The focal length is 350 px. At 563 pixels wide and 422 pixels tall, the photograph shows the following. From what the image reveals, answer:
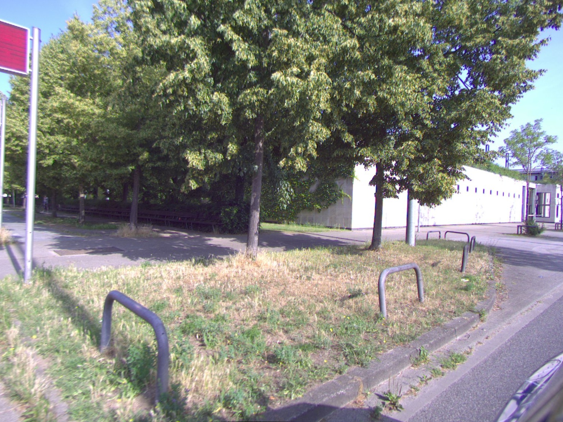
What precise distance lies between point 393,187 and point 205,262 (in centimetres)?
517

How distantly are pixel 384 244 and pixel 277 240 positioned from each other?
12.8 feet

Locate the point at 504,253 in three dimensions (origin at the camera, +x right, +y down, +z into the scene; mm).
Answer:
(7563, 1390, 12519)

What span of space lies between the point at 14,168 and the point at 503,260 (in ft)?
82.1

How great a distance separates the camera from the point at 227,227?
15.0 meters

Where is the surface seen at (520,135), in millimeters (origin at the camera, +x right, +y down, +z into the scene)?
(16081, -4909, 24833)

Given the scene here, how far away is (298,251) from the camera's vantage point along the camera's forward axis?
1021 centimetres

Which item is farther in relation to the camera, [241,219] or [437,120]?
[241,219]

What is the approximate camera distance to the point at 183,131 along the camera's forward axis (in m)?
6.53

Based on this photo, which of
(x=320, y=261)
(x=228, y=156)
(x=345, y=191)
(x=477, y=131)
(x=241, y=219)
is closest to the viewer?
(x=228, y=156)

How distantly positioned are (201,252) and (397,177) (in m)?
5.75

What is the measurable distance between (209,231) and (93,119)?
264 inches

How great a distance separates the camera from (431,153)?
30.9 feet

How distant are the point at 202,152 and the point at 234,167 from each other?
0.87 metres

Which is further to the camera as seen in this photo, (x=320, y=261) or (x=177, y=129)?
(x=320, y=261)

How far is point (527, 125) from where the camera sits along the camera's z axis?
23841mm

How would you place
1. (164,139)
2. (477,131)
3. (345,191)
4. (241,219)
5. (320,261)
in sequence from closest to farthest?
(164,139), (320,261), (477,131), (241,219), (345,191)

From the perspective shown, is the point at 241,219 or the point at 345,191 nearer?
the point at 241,219

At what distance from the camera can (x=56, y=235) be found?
11518 mm

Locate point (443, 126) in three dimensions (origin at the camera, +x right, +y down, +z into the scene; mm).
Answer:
(4139, -2080, 9273)

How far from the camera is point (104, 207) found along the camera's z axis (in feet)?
86.8

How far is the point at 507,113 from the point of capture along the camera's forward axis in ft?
31.4

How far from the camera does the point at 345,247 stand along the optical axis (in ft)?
36.5
